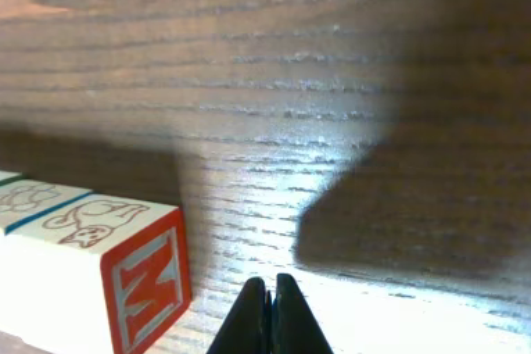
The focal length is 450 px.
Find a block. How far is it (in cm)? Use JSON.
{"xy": [94, 308], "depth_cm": 9.5}
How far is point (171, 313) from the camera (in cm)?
11.4
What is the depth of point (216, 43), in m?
0.10
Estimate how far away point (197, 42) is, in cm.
10.2
